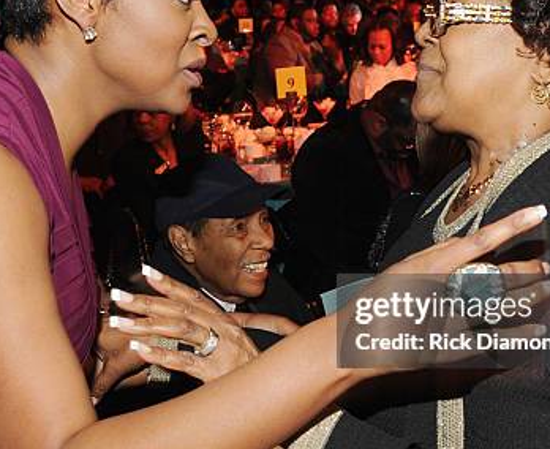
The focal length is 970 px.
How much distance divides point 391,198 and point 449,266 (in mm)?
3989

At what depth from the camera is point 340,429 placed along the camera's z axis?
133 centimetres

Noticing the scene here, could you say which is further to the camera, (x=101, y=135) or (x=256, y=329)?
(x=101, y=135)

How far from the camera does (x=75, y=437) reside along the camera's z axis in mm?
1070

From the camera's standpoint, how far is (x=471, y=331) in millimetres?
1170

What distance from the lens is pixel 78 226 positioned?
144 centimetres

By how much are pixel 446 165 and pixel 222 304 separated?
0.96 metres

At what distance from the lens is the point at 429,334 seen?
46.1 inches

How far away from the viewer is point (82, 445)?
1062 millimetres

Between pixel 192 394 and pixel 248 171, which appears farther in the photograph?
pixel 248 171

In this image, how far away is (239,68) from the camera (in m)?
10.3

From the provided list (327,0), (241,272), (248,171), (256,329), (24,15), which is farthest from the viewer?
(327,0)

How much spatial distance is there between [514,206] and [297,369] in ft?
1.64

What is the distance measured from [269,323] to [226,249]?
155cm

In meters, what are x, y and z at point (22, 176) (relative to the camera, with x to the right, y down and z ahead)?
(-0.32, -0.06, 1.20)

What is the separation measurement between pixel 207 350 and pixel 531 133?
0.66m

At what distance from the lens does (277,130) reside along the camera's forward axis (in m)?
6.76

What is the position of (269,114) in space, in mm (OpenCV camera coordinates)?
(-39, -775, 6817)

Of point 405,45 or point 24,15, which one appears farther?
point 405,45

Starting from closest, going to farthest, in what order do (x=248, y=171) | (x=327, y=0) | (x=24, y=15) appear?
(x=24, y=15), (x=248, y=171), (x=327, y=0)

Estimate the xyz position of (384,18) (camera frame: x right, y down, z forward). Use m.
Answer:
(1.04, -1.95, 9.14)

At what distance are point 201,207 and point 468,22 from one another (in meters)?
2.02

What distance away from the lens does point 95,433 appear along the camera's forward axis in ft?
3.51
